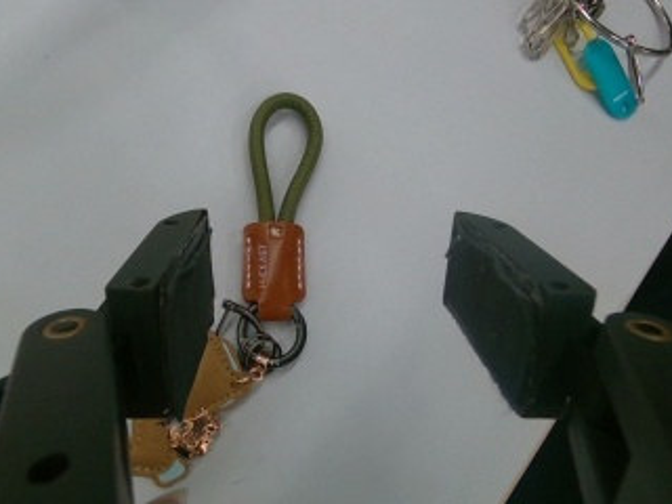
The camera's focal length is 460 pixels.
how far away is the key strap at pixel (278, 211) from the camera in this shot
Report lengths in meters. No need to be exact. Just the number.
0.20
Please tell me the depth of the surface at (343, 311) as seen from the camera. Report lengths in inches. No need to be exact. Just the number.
8
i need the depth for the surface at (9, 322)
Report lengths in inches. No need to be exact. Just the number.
6
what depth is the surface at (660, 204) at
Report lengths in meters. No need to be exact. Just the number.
0.26
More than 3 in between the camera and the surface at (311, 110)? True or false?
true
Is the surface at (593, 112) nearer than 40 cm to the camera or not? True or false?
true
